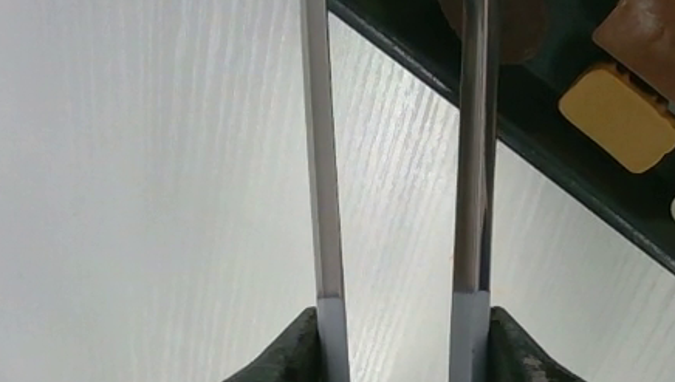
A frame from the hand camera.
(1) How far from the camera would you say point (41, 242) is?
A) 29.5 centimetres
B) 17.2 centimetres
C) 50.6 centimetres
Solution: A) 29.5 centimetres
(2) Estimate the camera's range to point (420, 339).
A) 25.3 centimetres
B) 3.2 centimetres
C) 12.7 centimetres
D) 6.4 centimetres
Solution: A) 25.3 centimetres
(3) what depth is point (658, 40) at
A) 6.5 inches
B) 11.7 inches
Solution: A) 6.5 inches
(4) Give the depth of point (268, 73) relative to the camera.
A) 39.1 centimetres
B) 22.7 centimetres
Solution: B) 22.7 centimetres
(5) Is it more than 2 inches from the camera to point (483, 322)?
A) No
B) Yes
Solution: B) Yes
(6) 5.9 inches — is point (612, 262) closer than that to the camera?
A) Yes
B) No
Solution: B) No
